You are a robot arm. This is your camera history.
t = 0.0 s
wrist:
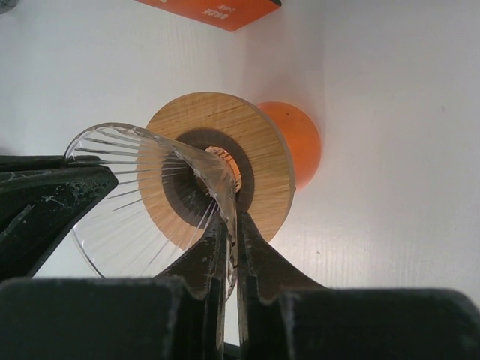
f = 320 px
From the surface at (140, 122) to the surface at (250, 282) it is 13 inches.
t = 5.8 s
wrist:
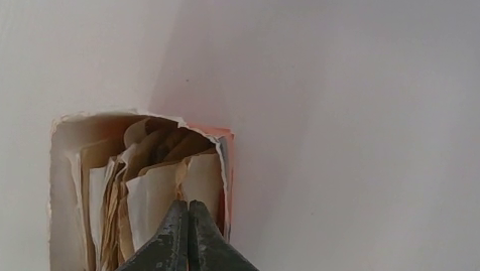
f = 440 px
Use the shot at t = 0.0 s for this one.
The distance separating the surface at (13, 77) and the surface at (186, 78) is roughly 11 inches.
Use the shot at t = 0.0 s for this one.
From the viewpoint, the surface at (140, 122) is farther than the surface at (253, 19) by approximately 3 inches.
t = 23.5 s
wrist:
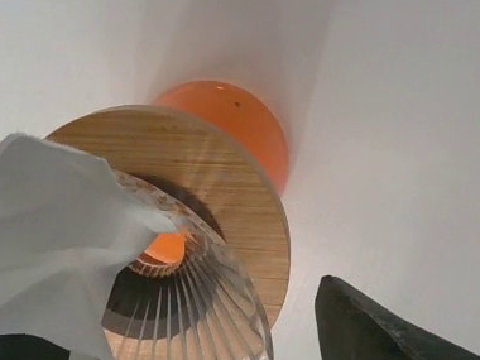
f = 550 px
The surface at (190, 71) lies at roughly 12 inches from the camera.
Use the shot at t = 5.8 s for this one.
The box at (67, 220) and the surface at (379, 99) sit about 8 inches from each other.
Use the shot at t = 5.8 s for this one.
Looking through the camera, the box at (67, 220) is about 5 inches away.
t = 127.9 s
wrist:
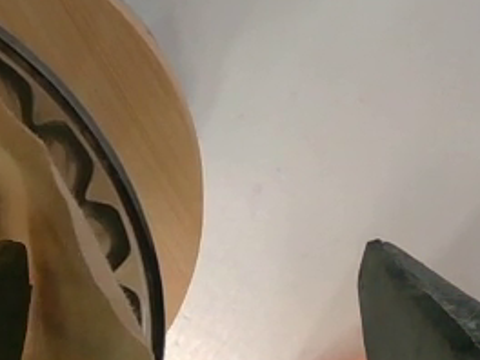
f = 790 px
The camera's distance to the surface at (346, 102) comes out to 11 inches.
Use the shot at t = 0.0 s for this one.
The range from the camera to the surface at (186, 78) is 13 inches.
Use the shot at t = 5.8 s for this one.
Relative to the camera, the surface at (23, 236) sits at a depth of 10 inches.
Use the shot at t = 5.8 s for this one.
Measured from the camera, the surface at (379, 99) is 11 inches away.
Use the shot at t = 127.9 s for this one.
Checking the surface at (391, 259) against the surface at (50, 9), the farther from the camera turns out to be the surface at (50, 9).
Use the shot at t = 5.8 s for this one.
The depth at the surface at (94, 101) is 10 inches.
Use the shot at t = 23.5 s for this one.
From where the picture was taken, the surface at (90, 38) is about 12 inches away.
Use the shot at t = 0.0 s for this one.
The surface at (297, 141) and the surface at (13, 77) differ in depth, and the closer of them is the surface at (297, 141).
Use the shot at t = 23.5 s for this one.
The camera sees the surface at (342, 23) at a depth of 11 inches.
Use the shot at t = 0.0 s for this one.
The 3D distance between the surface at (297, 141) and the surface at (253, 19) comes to 5 inches.
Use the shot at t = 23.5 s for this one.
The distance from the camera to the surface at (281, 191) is 12 inches.
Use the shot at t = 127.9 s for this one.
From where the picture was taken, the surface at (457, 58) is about 11 inches away.
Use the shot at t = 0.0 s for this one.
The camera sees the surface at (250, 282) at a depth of 3 inches.
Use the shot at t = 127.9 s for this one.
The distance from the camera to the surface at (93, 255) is 5 inches.
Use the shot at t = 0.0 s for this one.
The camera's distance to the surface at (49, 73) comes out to 16 inches.
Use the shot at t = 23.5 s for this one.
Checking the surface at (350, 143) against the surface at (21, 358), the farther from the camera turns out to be the surface at (350, 143).
